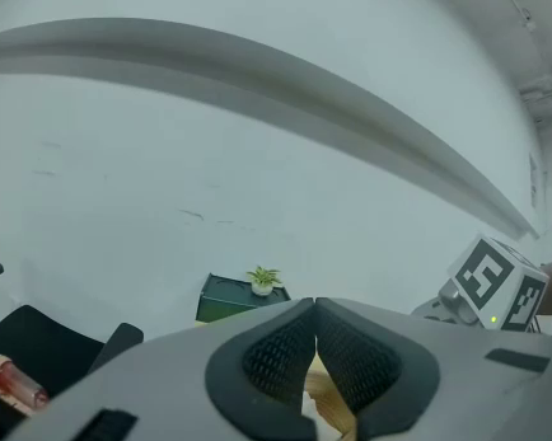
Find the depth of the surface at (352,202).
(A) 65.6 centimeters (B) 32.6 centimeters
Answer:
A
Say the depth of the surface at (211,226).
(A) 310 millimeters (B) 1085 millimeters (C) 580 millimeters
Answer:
C
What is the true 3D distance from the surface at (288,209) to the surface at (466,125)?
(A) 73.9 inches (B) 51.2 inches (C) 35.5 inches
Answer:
C
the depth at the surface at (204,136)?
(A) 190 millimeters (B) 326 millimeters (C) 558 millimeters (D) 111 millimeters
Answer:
C
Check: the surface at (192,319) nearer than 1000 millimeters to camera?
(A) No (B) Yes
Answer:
B
